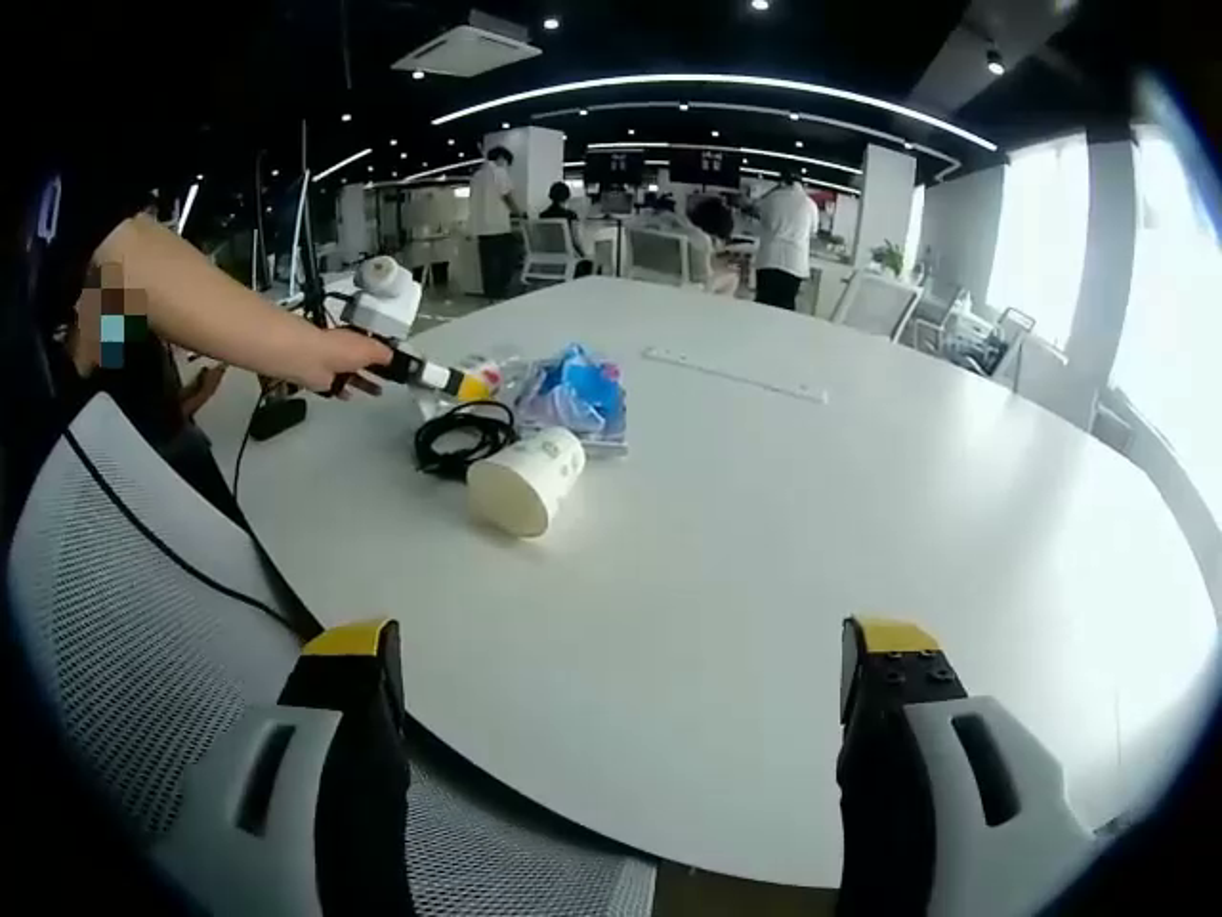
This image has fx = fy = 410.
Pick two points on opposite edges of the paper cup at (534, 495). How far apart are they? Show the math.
Real size ≈ 6.5 cm
Opposite edges: (510, 447), (549, 523)
Apparent size = sqrt((549 - 510)^2 + (523 - 447)^2) = 85 px
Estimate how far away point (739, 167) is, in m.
2.461
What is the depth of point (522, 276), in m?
3.039
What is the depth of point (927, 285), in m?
2.341
